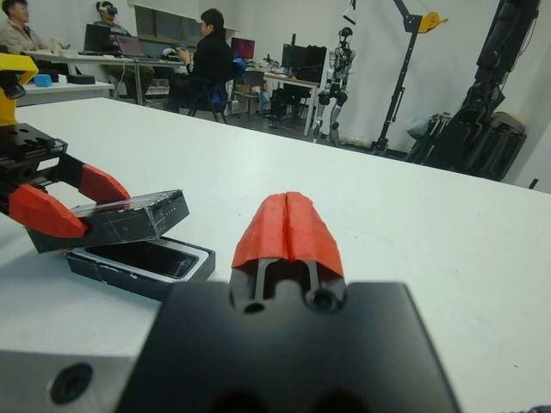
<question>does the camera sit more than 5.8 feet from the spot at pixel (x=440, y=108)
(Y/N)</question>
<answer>Y.</answer>
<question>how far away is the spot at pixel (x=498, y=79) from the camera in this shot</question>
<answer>It's roughly 4.5 feet from the lens.</answer>
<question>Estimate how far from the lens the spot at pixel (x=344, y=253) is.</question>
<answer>Around 0.9 feet.</answer>
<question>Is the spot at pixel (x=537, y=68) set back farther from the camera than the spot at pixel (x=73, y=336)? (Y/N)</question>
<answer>Y.</answer>
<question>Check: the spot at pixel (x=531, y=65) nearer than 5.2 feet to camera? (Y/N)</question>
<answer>N.</answer>
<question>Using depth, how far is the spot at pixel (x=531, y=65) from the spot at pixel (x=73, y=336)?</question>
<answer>About 12.2 feet.</answer>
